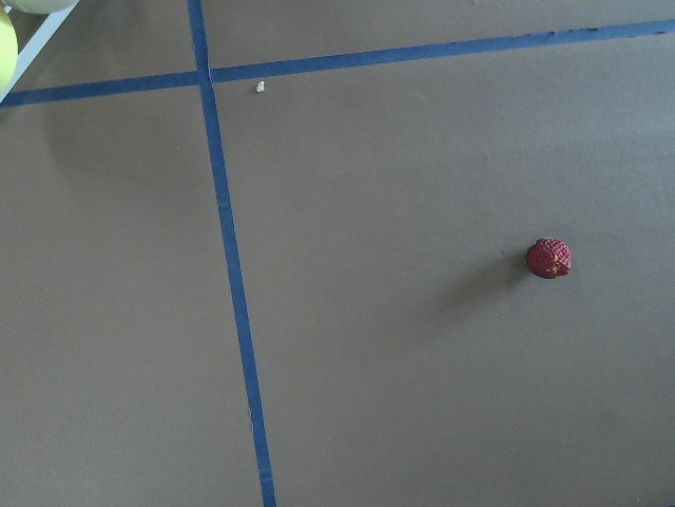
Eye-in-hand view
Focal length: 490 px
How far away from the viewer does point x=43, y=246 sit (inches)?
13.9 in, roughly.
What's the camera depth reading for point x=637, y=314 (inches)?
Its depth is about 15.6 in.
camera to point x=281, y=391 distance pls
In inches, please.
Maybe 14.8 in.
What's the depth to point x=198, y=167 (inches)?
It's roughly 14.1 in from the lens.
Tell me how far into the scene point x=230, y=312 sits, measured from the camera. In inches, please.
14.5 in or so.
